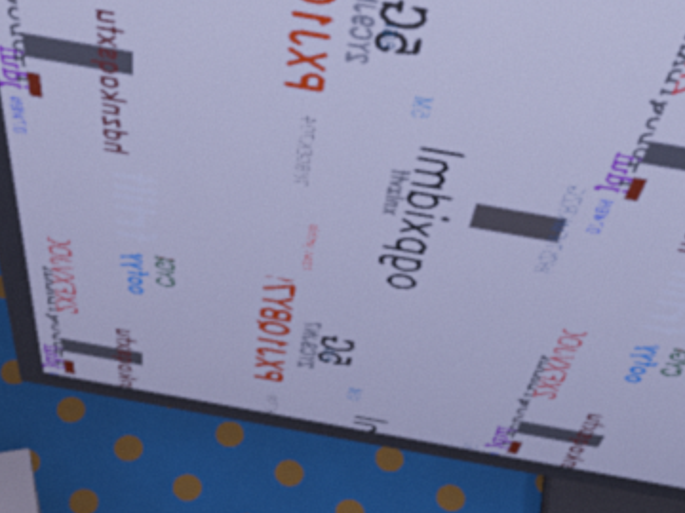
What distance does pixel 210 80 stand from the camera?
1.215 feet

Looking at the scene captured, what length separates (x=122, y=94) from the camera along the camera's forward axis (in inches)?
14.93

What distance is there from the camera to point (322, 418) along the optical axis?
1.674 ft

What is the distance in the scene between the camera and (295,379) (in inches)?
19.28

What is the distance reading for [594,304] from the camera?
0.428 m

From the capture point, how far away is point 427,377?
476 mm

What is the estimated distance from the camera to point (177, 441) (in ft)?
2.117

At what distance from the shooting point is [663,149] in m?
0.367
